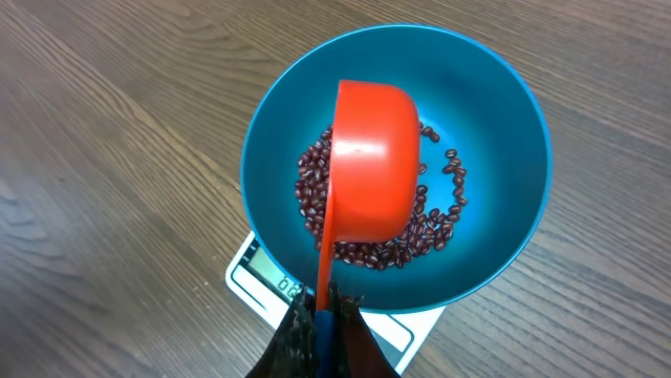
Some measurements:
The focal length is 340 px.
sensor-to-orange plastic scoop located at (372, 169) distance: 11.2 cm
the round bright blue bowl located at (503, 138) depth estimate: 20.3 cm
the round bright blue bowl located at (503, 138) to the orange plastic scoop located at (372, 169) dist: 13.0 cm
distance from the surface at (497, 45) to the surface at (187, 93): 30.8 cm
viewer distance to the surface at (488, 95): 20.2 cm
